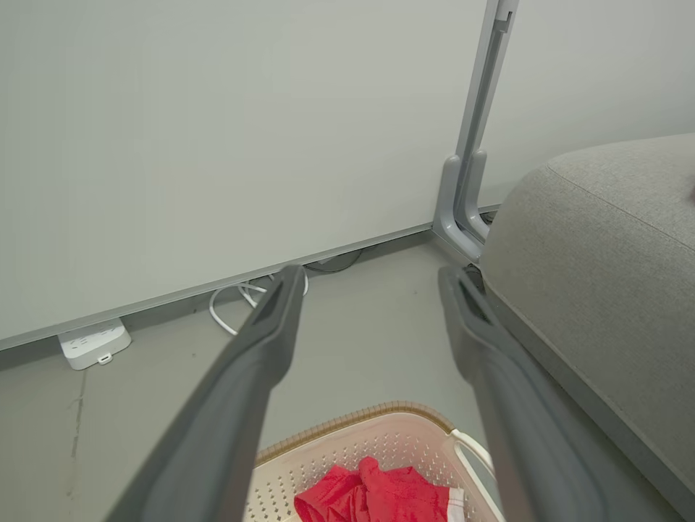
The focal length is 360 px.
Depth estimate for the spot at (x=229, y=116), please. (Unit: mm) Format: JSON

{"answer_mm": 509}

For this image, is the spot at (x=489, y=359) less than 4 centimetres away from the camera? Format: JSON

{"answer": false}

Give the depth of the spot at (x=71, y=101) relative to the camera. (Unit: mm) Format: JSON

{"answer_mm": 428}

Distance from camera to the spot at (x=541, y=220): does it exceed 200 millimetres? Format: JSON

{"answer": true}

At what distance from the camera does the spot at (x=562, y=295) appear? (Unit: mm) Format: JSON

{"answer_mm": 456}

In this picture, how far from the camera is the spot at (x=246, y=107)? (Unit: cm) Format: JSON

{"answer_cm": 51.1}

